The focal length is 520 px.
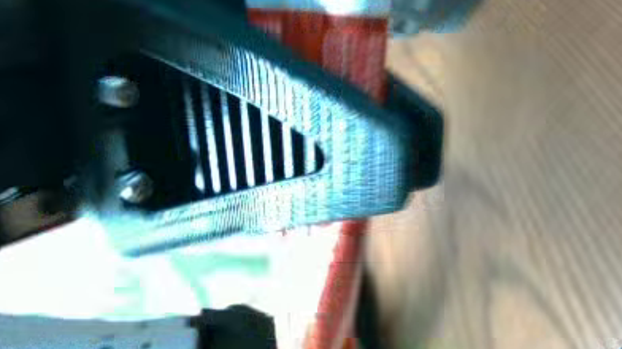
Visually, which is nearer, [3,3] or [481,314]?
[3,3]

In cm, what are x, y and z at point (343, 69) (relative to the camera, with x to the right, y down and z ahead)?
(0.6, -1.7, 8.7)

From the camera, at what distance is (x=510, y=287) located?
30.6 centimetres

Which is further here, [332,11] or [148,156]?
[148,156]

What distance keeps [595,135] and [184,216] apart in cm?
23.8

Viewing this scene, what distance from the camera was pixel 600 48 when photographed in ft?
0.905

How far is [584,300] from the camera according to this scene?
24.8cm

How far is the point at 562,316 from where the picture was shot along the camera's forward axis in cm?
26.0

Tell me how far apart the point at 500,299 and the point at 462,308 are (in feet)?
0.143

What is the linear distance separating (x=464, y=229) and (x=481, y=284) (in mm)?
48

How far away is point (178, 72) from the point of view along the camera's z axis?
0.330 ft

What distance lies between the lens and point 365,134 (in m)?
0.083

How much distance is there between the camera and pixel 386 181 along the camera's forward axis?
84mm

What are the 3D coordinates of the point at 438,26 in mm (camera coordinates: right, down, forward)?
(107, -122, 432)

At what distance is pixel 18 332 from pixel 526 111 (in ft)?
1.287

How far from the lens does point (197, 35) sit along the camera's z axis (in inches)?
3.63

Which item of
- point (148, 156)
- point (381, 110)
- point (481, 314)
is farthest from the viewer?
point (481, 314)

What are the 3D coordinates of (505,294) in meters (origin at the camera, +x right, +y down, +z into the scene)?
(0.121, 0.075, 0.310)

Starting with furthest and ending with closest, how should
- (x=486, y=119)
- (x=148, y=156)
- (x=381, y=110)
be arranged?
(x=486, y=119)
(x=148, y=156)
(x=381, y=110)

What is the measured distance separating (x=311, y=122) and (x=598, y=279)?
0.219 metres

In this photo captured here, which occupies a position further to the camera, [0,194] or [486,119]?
[486,119]

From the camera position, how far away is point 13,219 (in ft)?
0.409

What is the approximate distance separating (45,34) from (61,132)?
23mm
